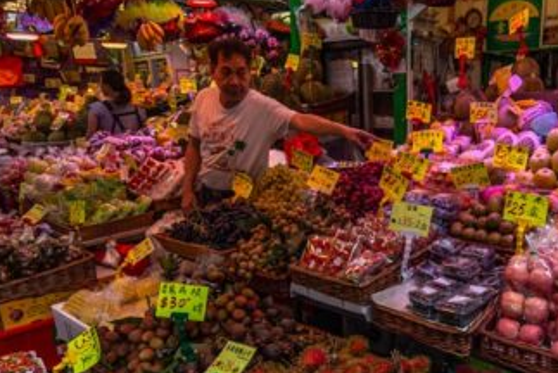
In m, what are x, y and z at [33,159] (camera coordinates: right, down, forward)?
(-2.89, -0.26, 6.15)

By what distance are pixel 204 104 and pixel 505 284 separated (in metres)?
2.75

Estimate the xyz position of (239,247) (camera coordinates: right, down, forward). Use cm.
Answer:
(-22, 37, 281)

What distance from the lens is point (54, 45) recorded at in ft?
34.8

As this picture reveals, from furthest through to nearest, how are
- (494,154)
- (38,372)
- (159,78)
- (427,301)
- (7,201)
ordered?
(159,78), (7,201), (494,154), (38,372), (427,301)

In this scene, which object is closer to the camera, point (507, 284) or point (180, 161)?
point (507, 284)

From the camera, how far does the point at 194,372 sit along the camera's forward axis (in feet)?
6.63

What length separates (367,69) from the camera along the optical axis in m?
9.23

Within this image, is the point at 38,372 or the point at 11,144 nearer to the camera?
the point at 38,372

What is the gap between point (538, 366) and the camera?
1738 millimetres

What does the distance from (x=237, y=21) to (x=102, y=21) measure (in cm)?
413

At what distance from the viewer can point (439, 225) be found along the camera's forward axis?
8.75ft

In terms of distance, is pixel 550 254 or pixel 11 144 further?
pixel 11 144

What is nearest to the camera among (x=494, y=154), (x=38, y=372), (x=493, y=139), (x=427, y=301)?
(x=427, y=301)

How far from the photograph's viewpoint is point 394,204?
2580 millimetres

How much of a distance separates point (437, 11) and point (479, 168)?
651 centimetres

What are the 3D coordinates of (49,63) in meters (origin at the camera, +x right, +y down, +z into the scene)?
(-5.78, -2.99, 13.47)

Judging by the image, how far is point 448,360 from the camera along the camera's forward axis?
2306mm

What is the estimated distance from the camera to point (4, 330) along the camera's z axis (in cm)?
321

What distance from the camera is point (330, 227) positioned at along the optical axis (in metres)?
2.77

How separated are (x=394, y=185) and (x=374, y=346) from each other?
943 millimetres

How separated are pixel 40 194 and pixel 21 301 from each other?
171 cm

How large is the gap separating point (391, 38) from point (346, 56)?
188 centimetres
